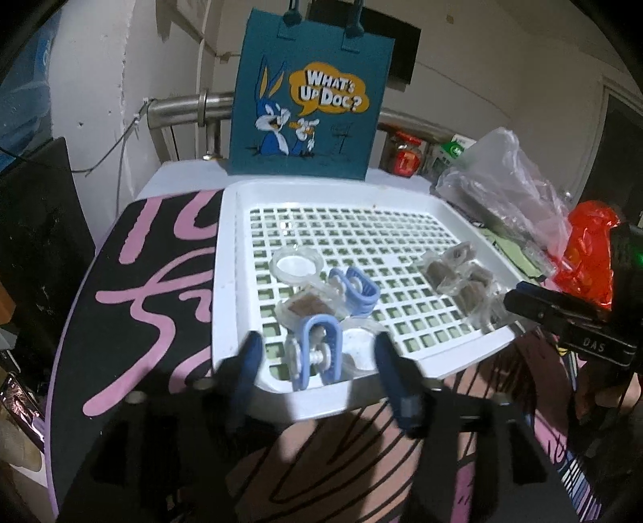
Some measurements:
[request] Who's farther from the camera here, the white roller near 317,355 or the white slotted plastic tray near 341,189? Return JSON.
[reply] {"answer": "white slotted plastic tray"}
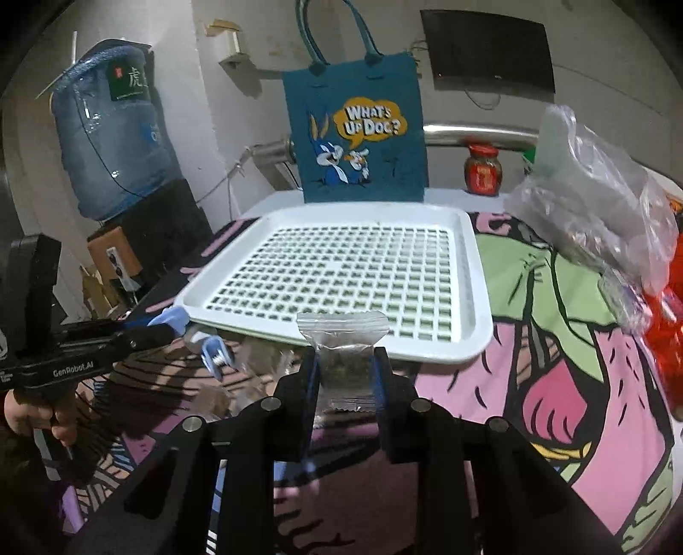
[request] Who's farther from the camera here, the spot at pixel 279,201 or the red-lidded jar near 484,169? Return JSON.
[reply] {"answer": "spot at pixel 279,201"}
